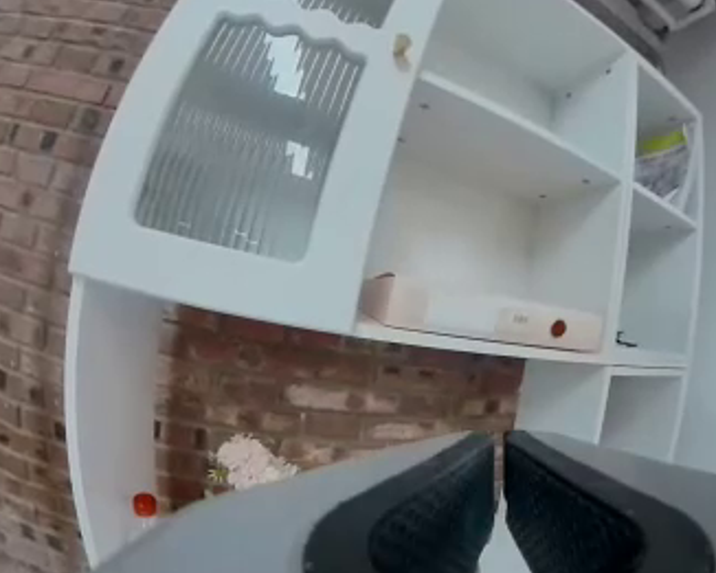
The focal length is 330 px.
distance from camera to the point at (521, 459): 8.7 centimetres
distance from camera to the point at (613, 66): 45.2 centimetres
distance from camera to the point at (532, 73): 60.2 centimetres
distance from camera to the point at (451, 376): 70.2 centimetres
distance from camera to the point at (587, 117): 52.1 centimetres
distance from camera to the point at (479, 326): 37.5 centimetres
